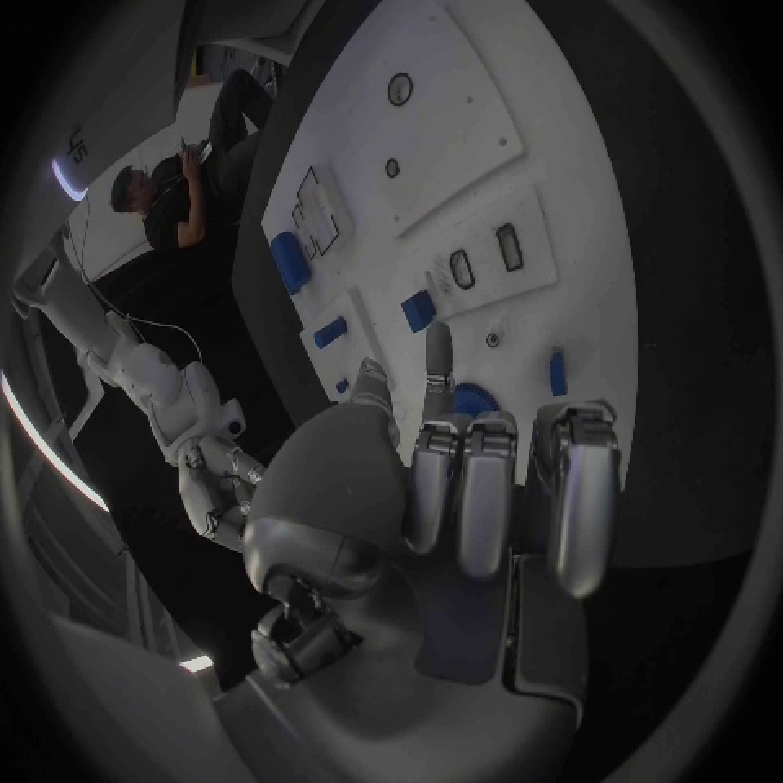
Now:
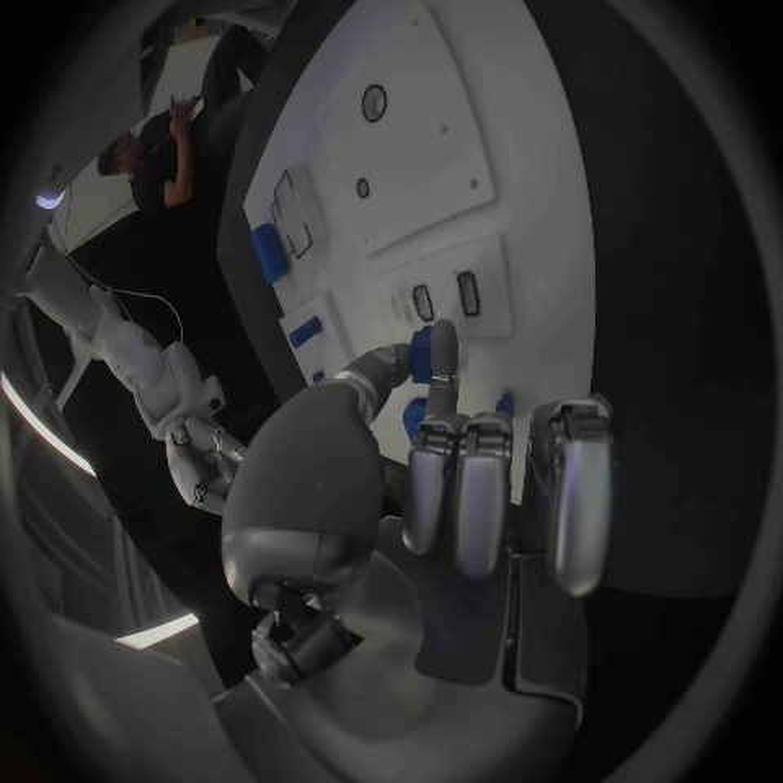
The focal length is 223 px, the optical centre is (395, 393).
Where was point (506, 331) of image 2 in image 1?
[551, 279]
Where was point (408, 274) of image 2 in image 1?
[444, 243]
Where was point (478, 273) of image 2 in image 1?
[517, 223]
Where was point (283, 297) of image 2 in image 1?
[302, 309]
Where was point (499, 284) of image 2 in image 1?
[539, 231]
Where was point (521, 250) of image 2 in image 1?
[553, 197]
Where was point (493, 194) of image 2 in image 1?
[522, 148]
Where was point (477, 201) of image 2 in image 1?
[507, 157]
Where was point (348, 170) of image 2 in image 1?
[375, 155]
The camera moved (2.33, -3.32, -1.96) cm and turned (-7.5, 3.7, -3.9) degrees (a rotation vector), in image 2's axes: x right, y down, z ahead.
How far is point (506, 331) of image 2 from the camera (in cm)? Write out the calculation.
Match in image 1: (551, 279)
Lens distortion: too large to triangulate
Depth by eye ~ 12.8 cm
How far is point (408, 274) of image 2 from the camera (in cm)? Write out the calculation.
Match in image 1: (444, 243)
Lens distortion: too large to triangulate
Depth by eye ~ 15.3 cm
